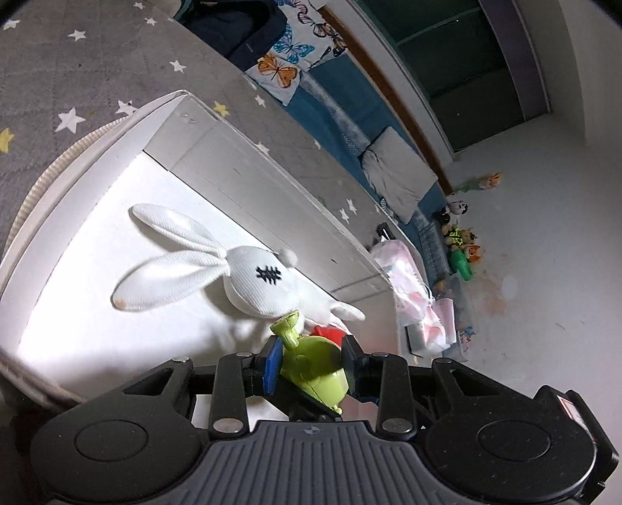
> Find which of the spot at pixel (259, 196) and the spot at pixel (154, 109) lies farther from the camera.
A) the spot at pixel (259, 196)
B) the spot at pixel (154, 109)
A
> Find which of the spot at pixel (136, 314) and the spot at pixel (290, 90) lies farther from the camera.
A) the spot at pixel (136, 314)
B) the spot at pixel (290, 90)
B
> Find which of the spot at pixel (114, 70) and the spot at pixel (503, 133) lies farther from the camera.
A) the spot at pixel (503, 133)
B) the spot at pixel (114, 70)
A
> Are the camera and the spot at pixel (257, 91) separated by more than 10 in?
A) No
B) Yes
B
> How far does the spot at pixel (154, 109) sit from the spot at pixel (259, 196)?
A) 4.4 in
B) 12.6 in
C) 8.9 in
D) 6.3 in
A
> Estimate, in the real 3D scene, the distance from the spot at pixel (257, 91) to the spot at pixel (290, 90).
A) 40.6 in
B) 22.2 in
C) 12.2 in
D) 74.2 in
A
